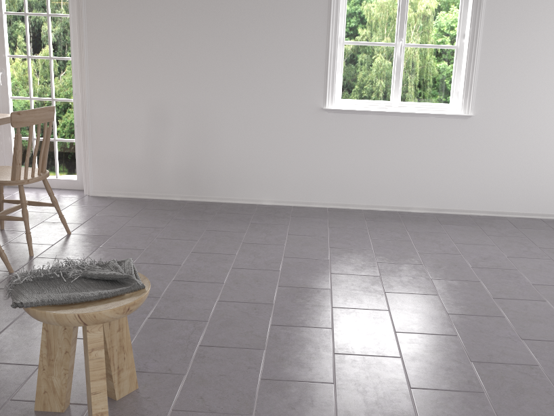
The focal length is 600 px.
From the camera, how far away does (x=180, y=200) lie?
5273 millimetres

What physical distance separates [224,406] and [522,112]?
3776 millimetres

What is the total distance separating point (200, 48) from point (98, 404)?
3.53 meters

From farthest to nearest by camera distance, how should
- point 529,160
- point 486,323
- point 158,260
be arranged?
point 529,160 > point 158,260 > point 486,323

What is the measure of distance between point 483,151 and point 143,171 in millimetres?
2922

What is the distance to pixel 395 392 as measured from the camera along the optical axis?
2.39 meters

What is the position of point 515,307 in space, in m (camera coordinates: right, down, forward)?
(1.30, 0.54, 3.25)

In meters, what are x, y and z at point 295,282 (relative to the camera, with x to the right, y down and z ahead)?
(0.11, 0.43, 3.50)

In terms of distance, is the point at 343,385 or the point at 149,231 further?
the point at 149,231

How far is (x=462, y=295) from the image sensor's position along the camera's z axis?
3.38 meters

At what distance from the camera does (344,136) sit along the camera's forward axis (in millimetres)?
5057

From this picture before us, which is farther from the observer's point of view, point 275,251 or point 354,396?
point 275,251

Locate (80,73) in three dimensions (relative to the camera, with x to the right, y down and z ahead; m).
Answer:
(-1.66, -1.14, 5.11)

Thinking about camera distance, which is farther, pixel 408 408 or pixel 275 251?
pixel 275 251

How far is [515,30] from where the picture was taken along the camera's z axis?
475 cm

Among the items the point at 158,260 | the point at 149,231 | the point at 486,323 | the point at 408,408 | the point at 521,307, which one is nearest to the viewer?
the point at 408,408

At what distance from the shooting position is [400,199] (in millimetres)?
5160

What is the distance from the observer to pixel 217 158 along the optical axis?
5.18m

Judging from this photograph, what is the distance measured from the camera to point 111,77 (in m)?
5.08

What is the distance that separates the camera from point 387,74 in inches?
201

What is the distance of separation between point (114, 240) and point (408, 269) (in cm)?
199

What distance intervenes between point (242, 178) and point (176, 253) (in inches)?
57.0

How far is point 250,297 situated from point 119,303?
134 centimetres
